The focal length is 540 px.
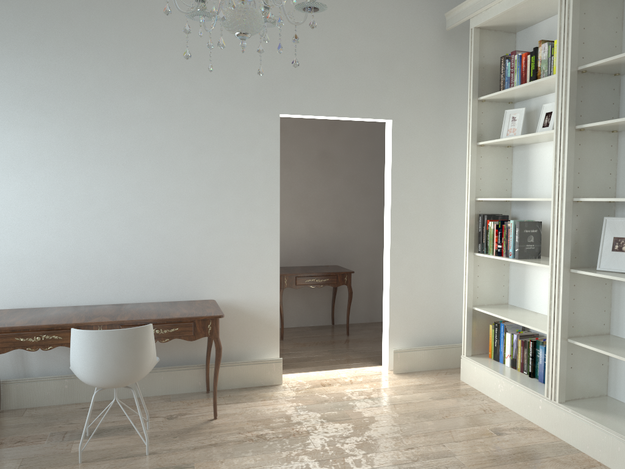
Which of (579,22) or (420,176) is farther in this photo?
(420,176)

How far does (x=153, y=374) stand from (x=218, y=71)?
2.17 meters

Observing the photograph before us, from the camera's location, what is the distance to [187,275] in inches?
153

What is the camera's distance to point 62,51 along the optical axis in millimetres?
3554

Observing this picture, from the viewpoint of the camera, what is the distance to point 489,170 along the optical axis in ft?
13.3

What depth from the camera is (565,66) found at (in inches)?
121

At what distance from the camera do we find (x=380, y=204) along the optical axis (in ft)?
19.8

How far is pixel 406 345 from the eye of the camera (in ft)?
14.5

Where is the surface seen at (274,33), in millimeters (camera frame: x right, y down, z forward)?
(-278, -1465, 3942)

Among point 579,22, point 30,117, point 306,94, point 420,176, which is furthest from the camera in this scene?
point 420,176

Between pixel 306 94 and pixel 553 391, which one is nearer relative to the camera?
pixel 553 391

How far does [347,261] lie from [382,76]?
232 centimetres

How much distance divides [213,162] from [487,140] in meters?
2.04

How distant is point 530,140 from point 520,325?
125cm

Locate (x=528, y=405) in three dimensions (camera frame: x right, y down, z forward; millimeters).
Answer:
(1357, 1074, 3395)

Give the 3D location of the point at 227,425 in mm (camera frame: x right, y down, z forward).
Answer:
(-518, 1161, 3296)

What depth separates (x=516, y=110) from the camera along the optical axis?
385 centimetres

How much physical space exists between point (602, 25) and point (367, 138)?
3.02 m

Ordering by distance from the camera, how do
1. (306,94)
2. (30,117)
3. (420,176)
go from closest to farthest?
(30,117)
(306,94)
(420,176)

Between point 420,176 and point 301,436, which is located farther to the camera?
point 420,176

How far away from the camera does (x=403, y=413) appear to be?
11.5 feet

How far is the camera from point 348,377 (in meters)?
4.20

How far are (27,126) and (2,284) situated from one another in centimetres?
104
